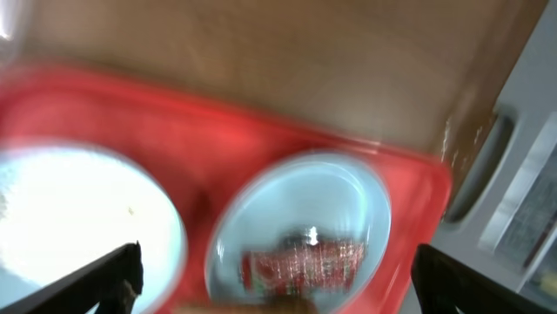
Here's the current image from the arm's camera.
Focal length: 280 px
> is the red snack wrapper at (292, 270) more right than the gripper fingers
Yes.
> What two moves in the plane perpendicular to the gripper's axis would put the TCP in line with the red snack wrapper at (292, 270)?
Right: 0.014 meters; down: 0.135 meters.
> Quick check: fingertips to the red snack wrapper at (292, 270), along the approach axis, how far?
0.117 meters.
